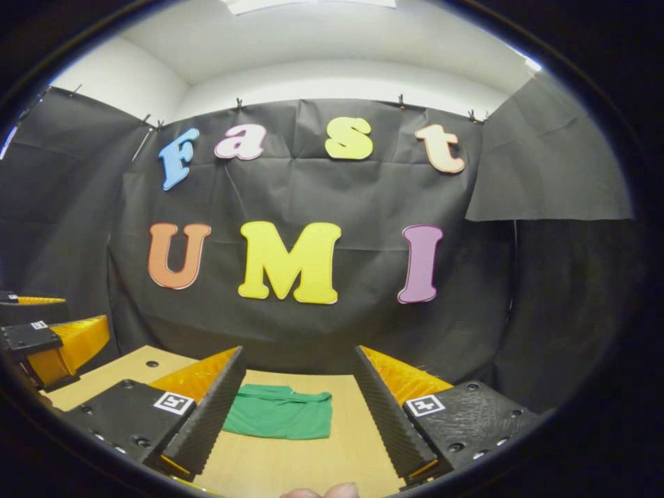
For point x=440, y=360 versus point x=338, y=91, closer to the camera is point x=440, y=360.
Point x=461, y=178 sits 85.9 centimetres from the camera.
Measured from the camera, point x=248, y=197 is 79.5 centimetres away.
As for point x=472, y=171 and point x=198, y=231, the farther away is point x=472, y=171.
The depth at point x=293, y=174 is 84.0 centimetres.
The 3D distance between point x=472, y=171 and point x=338, y=91 comes to 90.3 centimetres.
